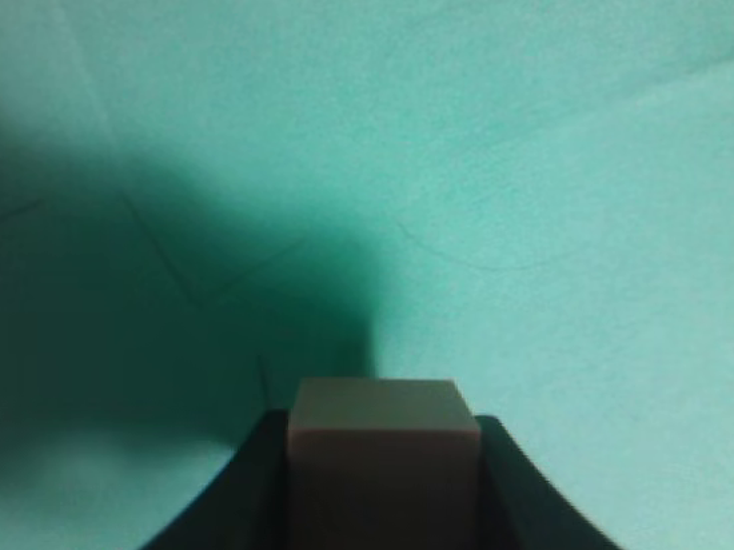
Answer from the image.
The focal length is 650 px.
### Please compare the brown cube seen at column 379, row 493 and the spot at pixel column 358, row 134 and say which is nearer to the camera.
The brown cube seen at column 379, row 493 is closest.

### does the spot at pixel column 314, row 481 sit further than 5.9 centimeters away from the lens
Yes

